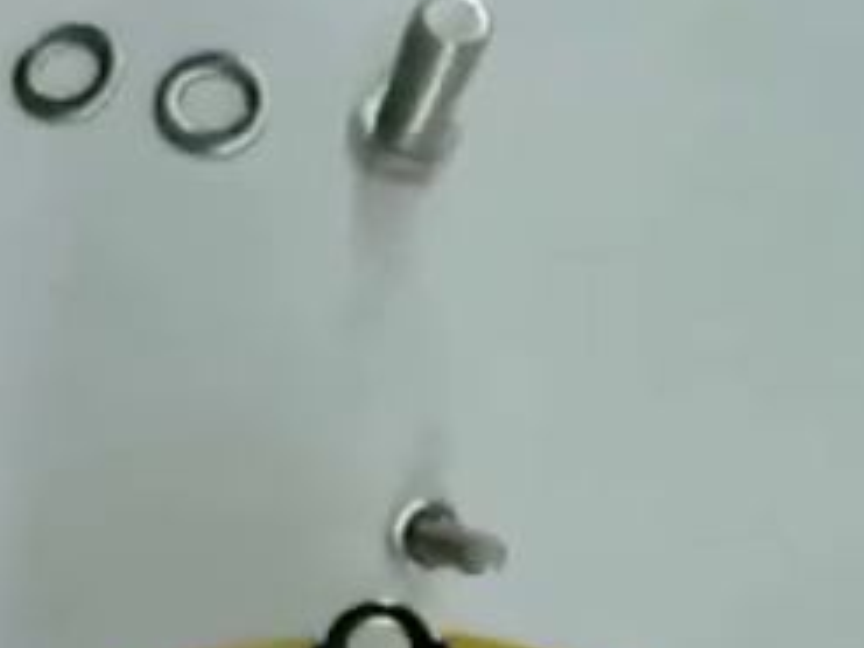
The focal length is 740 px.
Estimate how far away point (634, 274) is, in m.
0.22
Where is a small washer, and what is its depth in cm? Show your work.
Pixel: (215, 64)
Edges: (155, 103), (264, 103)
Size in the image = 264 - 155 = 109 px
Physical size ~ 3.4 cm
Distance from the camera = focal length * physical size / size in the image = 740 * 3.4 / 109 = 23.1 cm
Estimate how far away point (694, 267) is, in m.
0.23
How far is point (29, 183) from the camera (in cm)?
20.6
